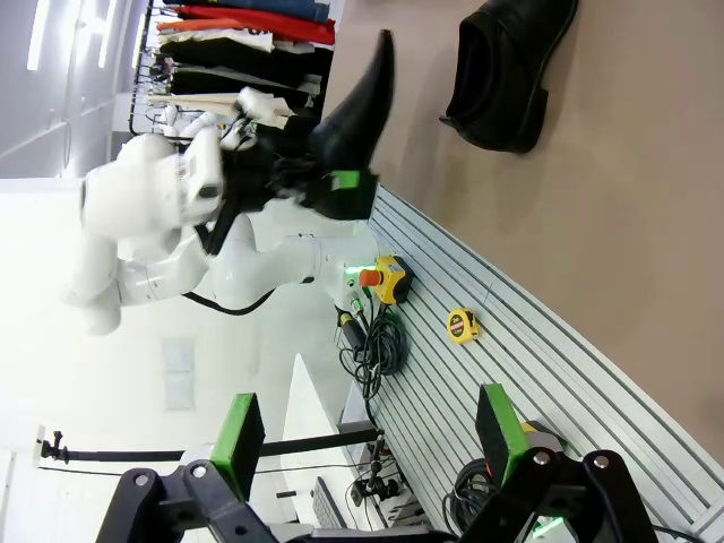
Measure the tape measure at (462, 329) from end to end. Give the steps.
True span ~ 5.9 cm
Opposite edges: (456, 309), (467, 341)
Span in the image = sqrt((467 - 456)**2 + (341 - 309)**2) = 34 px
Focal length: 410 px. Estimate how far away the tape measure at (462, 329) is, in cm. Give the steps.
Distance = focal length * true span / span in the image = 410 * 5.9 / 34 = 71.1 cm
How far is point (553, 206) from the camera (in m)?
0.372
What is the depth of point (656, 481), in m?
0.348
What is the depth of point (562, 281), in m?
0.362
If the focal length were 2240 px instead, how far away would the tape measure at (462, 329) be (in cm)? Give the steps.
Distance = focal length * true span / span in the image = 2240 * 5.9 / 34 = 388.7 cm
